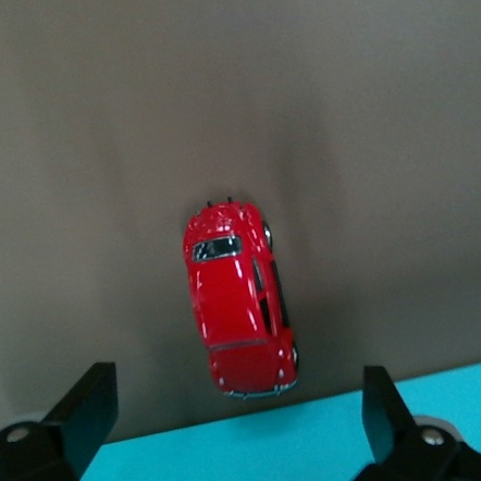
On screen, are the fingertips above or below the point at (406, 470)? above
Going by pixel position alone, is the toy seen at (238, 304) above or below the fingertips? above
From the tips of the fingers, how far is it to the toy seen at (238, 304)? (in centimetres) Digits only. 3.8
